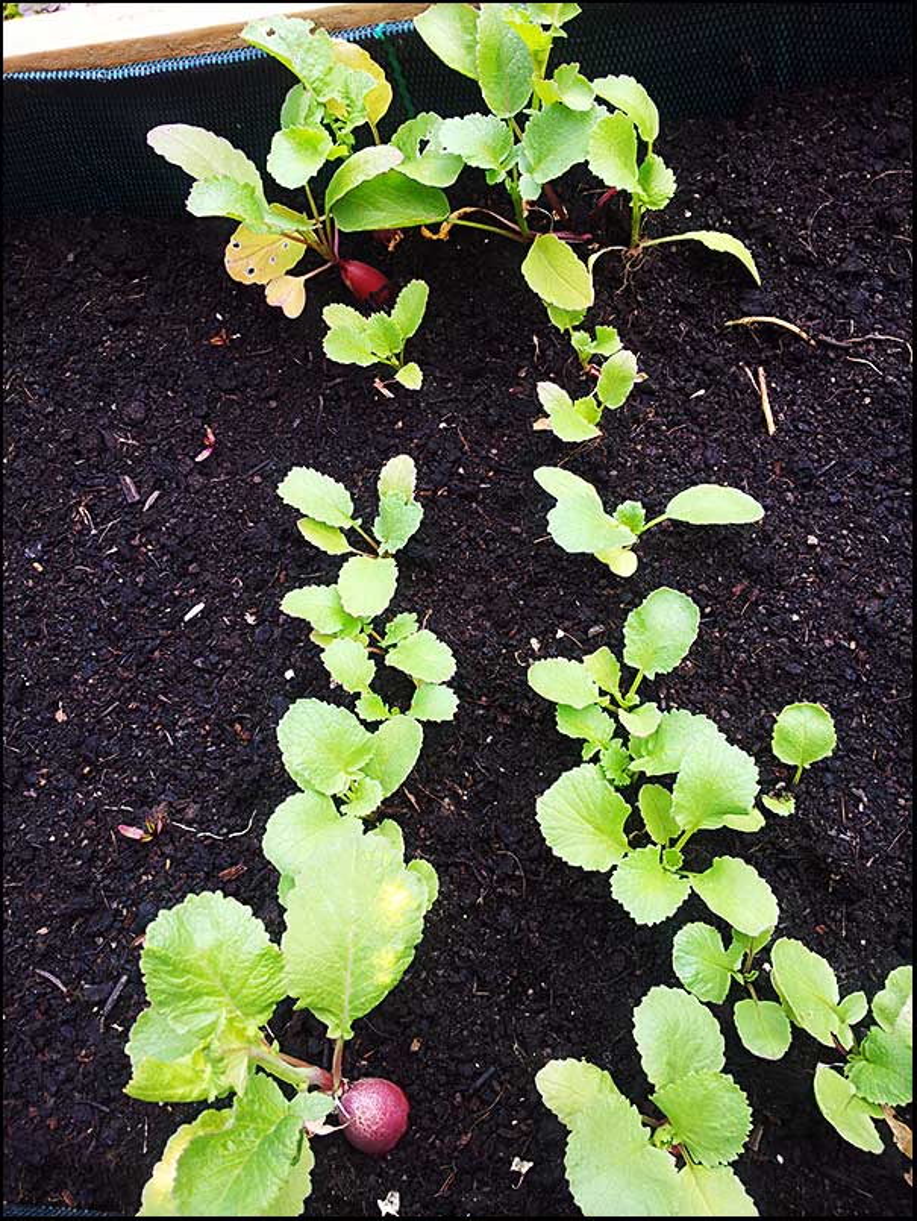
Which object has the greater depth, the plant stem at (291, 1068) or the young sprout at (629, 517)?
It's the young sprout.
